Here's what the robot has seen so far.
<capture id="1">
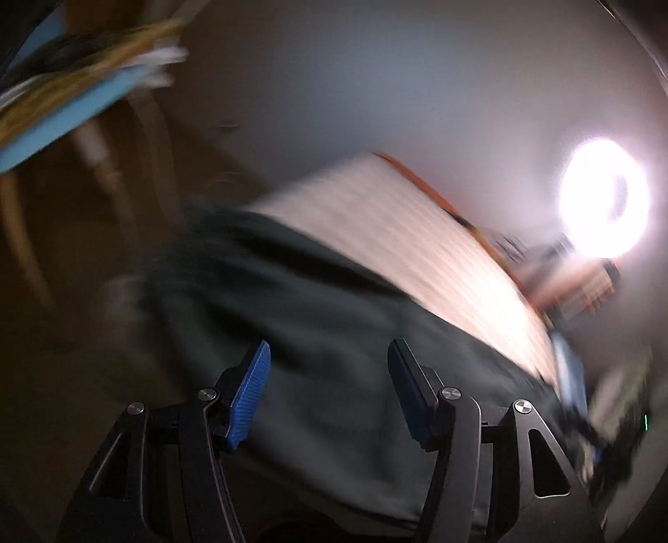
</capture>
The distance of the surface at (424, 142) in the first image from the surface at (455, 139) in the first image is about 7.5 cm.
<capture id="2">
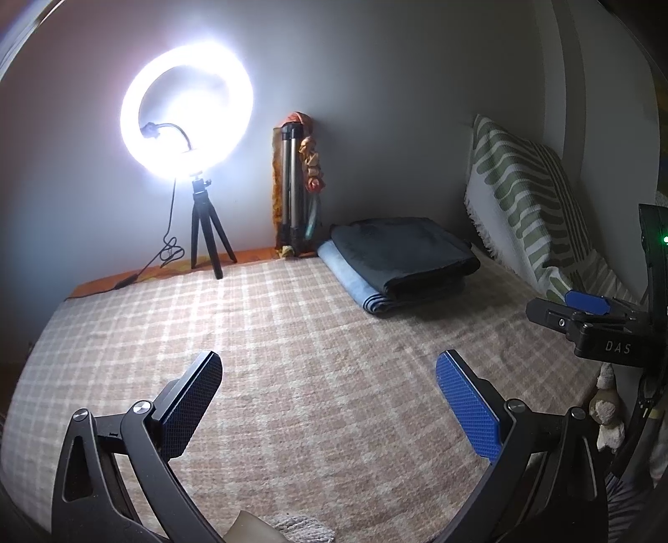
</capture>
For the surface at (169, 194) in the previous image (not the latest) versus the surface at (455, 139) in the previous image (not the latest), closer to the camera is the surface at (455, 139) in the previous image (not the latest).
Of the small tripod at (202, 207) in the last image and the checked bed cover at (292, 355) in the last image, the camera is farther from the small tripod.
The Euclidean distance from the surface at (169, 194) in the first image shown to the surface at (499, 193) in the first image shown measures 87.4 cm.
